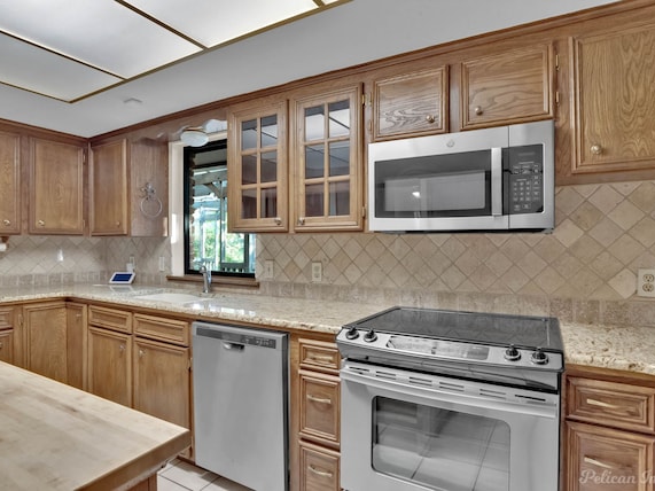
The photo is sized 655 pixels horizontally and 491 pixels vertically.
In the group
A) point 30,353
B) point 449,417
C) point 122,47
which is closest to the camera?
point 449,417

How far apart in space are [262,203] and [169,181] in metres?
1.45

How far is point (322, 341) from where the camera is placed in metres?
1.77

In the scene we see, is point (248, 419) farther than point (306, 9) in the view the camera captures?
Yes

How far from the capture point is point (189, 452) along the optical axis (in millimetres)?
2222

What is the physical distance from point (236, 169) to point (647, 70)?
6.64 ft

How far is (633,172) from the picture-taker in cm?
150

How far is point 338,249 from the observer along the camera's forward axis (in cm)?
242

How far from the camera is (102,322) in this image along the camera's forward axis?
2.75 meters

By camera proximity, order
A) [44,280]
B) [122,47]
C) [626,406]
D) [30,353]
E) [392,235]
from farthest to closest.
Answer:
1. [44,280]
2. [30,353]
3. [392,235]
4. [122,47]
5. [626,406]

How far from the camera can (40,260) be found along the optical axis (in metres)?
3.46

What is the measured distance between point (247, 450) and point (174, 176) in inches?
92.2

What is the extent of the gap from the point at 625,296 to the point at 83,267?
411 centimetres

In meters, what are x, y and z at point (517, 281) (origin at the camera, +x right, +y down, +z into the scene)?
(0.94, 0.18, 1.91)

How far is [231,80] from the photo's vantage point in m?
2.19

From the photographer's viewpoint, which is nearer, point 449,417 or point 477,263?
point 449,417

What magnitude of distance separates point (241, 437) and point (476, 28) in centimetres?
217

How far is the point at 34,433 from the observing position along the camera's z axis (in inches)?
27.8

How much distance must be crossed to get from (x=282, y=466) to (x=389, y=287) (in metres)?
1.05

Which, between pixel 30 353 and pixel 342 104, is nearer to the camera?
pixel 342 104

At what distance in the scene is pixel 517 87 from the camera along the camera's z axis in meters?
1.63

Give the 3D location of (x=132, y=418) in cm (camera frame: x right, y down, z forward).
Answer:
(-38, 33, 77)

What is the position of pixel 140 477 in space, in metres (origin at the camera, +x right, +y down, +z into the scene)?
(-0.30, 0.37, 0.64)
